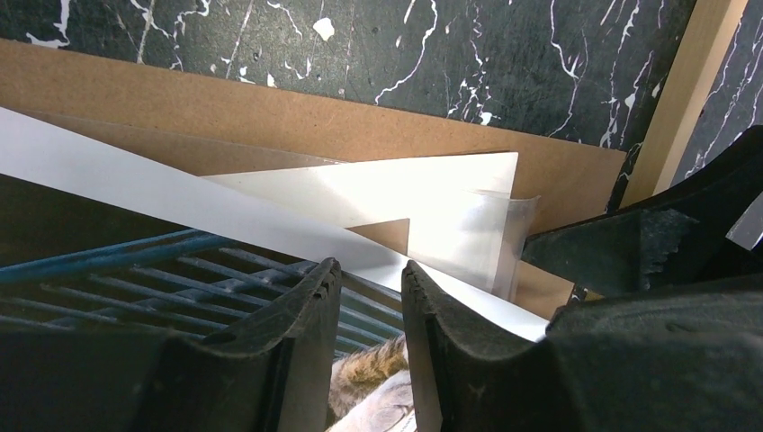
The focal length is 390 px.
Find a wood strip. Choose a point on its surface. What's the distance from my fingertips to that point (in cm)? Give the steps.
Where the fingertips would meet: pixel (368, 266), depth ≈ 14.9 cm
Wood strip: pixel (663, 141), depth ≈ 21.1 cm
Ahead = object depth − fingertip depth = 21.1 − 14.9 = 6.2 cm
Right of the fingertips ≈ 16.1 cm
Down from the fingertips ≈ -6.0 cm
Distance = √(ahead² + right² + down²) = √(6.2² + 16.1² + (-6.0)²) = 18.3 cm
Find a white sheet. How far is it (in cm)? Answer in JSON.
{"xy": [54, 157], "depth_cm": 9.7}
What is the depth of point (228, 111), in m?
0.113
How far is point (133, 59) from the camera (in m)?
0.100
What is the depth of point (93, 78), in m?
0.096
